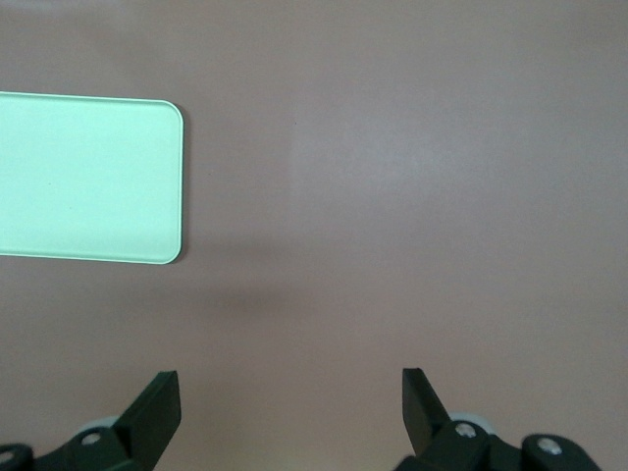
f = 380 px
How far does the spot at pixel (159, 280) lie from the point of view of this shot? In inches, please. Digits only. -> 25
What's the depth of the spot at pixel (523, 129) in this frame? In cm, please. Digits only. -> 60
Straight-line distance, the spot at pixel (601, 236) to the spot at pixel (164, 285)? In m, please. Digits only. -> 0.73
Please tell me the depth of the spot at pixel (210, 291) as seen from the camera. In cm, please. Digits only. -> 64
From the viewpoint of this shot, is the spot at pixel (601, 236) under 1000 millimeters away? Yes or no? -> Yes.
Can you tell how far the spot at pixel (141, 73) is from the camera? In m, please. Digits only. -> 0.61
